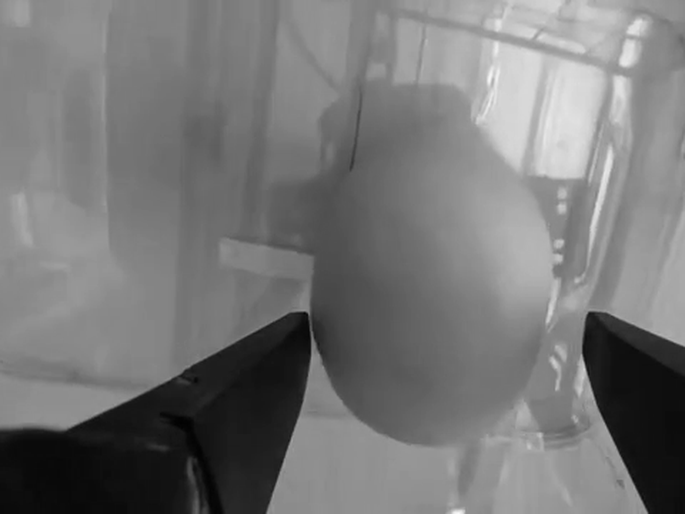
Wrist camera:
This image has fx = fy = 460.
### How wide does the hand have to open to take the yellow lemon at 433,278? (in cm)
roughly 5.5 cm

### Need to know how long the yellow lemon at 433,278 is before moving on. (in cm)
I'd say 8.4 cm.

